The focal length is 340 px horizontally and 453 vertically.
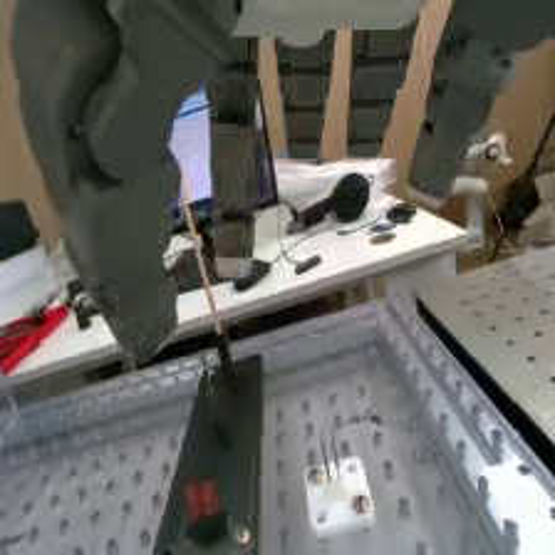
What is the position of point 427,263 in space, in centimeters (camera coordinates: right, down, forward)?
(31.6, -2.0, 73.2)

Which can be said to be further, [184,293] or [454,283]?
[184,293]

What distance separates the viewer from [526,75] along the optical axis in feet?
8.58

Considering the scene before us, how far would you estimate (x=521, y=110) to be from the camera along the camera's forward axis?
2672 millimetres

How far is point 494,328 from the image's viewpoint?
32.7cm

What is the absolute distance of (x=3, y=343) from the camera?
825mm

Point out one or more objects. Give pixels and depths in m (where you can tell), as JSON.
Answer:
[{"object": "dark strip", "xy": [224, 434], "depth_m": 0.287}, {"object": "thin wooden stick", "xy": [201, 266]}, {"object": "small white plate", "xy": [340, 499], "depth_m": 0.214}]

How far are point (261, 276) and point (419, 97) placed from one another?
2207mm

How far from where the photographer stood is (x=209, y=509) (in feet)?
0.73

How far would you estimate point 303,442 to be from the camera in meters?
0.27

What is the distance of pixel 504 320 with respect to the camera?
0.33 meters

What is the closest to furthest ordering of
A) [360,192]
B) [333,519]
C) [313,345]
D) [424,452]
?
[333,519]
[424,452]
[313,345]
[360,192]

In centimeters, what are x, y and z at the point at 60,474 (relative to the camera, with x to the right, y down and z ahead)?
(-20.7, 14.0, 31.6)

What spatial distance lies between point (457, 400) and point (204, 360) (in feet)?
0.92

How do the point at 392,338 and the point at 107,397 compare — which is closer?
the point at 392,338

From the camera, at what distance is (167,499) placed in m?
0.25

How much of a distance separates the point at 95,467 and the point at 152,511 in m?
0.09

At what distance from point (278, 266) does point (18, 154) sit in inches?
106.01
